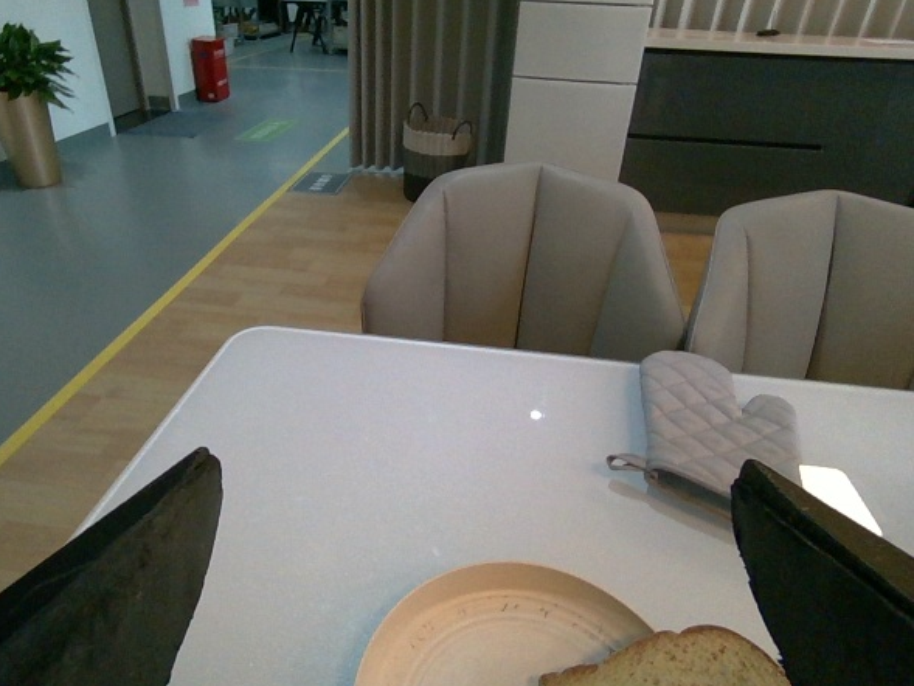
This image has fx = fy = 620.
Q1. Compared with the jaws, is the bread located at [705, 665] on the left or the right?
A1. right

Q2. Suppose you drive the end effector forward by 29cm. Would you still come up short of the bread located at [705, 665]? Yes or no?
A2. no

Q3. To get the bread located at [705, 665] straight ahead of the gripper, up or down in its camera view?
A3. down

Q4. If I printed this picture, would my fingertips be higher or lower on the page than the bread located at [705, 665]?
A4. higher

